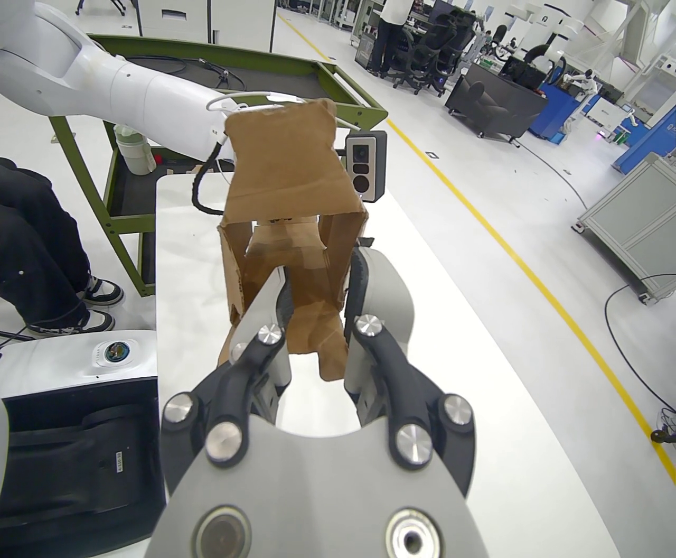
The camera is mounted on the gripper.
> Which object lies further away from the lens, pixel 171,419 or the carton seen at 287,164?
The carton seen at 287,164.
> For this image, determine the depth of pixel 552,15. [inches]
102.2 inches.
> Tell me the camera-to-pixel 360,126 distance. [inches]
26.0 inches.
